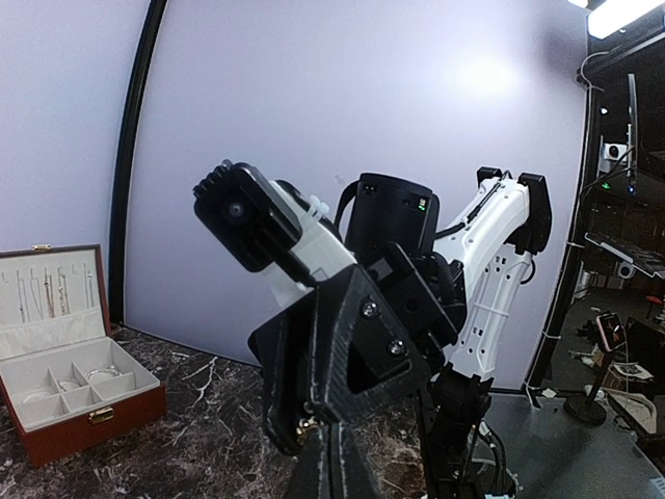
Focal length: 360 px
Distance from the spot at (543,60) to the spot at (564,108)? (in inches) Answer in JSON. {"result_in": 4.4}
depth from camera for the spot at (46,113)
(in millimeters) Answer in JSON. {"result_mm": 470}
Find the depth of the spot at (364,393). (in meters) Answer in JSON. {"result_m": 0.122}
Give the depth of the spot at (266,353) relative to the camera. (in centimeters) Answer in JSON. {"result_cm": 14.6}
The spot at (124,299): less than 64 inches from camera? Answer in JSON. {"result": true}
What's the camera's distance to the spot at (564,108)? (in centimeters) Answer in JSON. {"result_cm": 59.0}
